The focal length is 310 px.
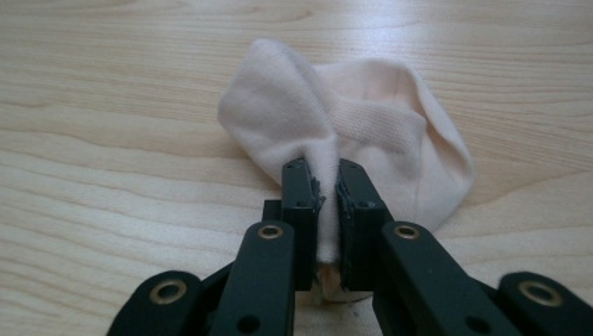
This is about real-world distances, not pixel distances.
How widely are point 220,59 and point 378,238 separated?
133 mm

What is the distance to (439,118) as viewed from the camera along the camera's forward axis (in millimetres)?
106

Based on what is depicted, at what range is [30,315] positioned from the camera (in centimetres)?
9.8

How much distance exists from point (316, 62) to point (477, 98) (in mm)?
82

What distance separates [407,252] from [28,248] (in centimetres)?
12.9

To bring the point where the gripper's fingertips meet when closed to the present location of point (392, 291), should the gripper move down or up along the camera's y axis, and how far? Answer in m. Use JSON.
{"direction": "down", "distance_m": 0.021}

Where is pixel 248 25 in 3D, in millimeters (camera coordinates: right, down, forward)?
(-28, -84, 179)

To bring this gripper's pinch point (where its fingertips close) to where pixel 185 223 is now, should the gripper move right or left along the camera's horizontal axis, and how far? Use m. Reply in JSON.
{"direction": "left", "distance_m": 0.050}

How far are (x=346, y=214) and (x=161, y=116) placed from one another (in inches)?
4.20

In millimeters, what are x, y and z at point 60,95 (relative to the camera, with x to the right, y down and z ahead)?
(-117, -36, 150)

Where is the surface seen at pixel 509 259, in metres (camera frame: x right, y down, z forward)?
(0.075, 0.032, 0.106)

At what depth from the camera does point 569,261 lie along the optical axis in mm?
106

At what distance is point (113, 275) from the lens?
0.104 m

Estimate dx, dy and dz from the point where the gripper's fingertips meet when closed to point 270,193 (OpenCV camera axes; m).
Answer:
(-0.019, 0.003, 0.004)

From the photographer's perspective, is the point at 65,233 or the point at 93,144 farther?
the point at 93,144

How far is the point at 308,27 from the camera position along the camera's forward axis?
17.8 centimetres

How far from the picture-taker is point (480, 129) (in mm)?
137

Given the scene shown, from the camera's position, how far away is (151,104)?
0.146m

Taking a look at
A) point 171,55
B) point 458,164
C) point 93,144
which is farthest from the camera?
point 171,55

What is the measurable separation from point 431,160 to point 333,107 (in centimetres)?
3.7

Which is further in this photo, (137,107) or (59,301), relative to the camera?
(137,107)

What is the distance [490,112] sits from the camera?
142 millimetres

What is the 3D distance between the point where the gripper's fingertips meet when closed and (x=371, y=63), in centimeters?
5.5

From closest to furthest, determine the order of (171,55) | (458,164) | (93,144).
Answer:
1. (458,164)
2. (93,144)
3. (171,55)

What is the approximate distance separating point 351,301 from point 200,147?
0.087m

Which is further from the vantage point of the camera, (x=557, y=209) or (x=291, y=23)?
(x=291, y=23)

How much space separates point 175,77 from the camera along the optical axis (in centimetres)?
15.6
